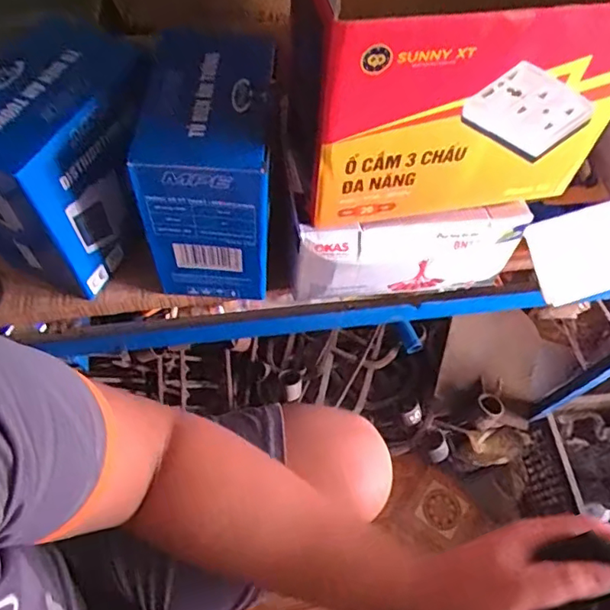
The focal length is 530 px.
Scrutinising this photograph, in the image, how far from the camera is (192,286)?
48.3cm

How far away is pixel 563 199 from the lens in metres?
0.58

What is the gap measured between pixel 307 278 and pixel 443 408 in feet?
2.15

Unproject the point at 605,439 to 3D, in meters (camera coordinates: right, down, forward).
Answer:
(0.595, 0.266, 1.058)

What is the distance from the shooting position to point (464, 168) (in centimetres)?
40.4

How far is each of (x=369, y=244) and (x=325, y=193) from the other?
0.07 m

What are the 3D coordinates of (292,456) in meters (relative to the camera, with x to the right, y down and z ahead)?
(-0.011, 0.139, 0.487)

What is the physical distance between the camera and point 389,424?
1027mm

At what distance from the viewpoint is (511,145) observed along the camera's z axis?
0.40m

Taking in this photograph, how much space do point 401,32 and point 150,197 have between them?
20.1 cm

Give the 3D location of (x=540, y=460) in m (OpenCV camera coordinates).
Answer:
(0.457, 0.303, 1.037)

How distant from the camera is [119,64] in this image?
16.13 inches

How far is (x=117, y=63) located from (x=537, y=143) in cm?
32.4

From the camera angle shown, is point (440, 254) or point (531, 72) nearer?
point (531, 72)

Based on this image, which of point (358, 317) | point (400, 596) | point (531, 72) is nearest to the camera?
point (531, 72)

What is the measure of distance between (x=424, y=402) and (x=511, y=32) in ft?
2.62

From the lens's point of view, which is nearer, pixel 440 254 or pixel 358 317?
pixel 440 254

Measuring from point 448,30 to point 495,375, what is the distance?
2.769ft

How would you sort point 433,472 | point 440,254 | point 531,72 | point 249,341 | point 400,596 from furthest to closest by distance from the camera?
point 433,472 > point 249,341 > point 440,254 > point 400,596 > point 531,72

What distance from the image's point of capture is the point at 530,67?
0.33 m

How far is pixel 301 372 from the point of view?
986 mm

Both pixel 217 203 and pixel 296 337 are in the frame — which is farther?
pixel 296 337

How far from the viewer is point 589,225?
50.4cm
